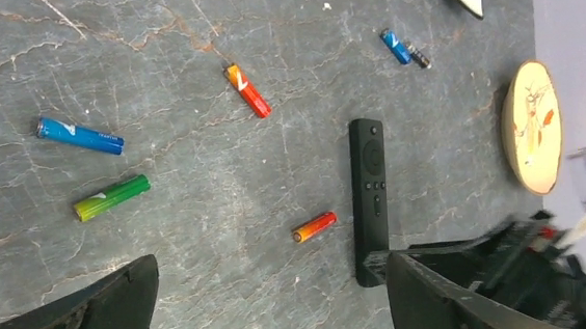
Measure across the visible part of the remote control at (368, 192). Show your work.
Physical size ≈ 14.9 cm
Edges: (365, 119), (373, 286)
Apparent size = √((373 - 365)² + (286 - 119)²) = 167 px
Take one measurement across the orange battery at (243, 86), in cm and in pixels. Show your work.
Physical size ≈ 4.3 cm
Edges: (228, 67), (267, 115)
Apparent size = √((267 - 228)² + (115 - 67)²) = 62 px
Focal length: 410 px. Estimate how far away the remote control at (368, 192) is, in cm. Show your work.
Distance from the camera = focal length × physical size / apparent size = 410 × 14.9 / 167 = 36.6 cm
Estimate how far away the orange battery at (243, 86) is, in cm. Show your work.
Distance from the camera = focal length × physical size / apparent size = 410 × 4.3 / 62 = 28.4 cm
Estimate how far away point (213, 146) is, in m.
0.276
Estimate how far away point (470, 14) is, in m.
0.515
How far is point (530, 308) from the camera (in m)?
0.265
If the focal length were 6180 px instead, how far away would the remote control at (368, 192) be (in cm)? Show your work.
Distance from the camera = focal length × physical size / apparent size = 6180 × 14.9 / 167 = 551.4 cm
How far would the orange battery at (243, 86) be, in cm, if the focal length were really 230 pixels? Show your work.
Distance from the camera = focal length × physical size / apparent size = 230 × 4.3 / 62 = 16.0 cm
